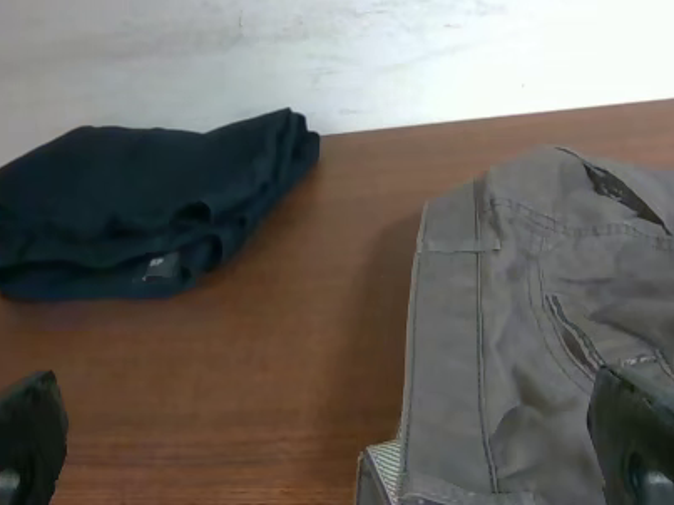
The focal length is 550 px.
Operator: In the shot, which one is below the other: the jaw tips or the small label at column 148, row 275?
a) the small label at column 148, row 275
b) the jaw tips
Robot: b)
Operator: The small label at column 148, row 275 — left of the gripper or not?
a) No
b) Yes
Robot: b)
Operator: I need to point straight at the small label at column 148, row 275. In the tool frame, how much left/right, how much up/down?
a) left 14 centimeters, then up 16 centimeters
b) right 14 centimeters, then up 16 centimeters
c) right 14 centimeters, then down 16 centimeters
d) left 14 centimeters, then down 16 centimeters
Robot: d)
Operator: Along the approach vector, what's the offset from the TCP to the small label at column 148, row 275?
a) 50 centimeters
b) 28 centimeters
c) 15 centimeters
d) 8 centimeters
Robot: b)
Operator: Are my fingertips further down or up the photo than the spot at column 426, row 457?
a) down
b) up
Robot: b)
